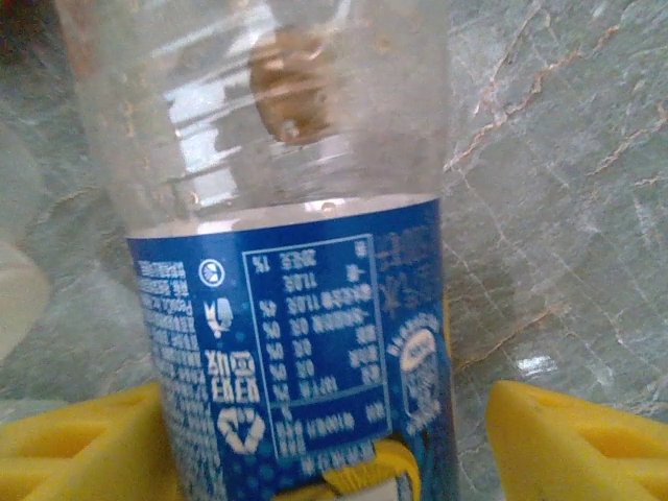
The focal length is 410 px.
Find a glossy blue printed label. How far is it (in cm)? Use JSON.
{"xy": [302, 314], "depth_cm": 5.3}
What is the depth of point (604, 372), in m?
0.11
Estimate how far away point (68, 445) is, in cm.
7.1
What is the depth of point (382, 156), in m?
0.11
